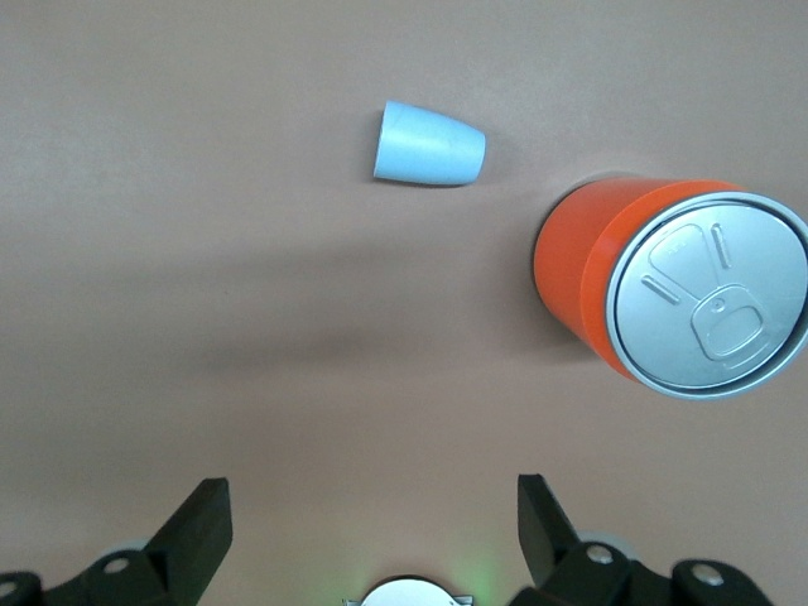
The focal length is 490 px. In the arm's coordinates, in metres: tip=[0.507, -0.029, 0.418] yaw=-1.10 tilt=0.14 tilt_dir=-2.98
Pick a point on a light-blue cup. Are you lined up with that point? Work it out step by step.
Light-blue cup: at (427, 148)
Where the gripper would land: (409, 267)
Offset right in the image ≈ 0.021 m
Offset up in the image ≈ 0.130 m
Image right, in the arm's axes = (cos(yaw), sin(yaw)) = (cos(-1.10), sin(-1.10)) = (0.454, -0.891)
Image up, in the arm's axes = (-sin(yaw), cos(yaw)) = (0.891, 0.454)
Move = offset right × image right + offset up × image up = 0.021 × (0.454, -0.891) + 0.130 × (0.891, 0.454) = (0.125, 0.040) m
Goal = tip + move = (0.507, -0.029) + (0.125, 0.040) = (0.632, 0.011) m
Distance to move = √(0.125² + 0.040²) = 0.131 m
Lined up (within 0.02 m)? 0.131 ≥ 0.02, so no
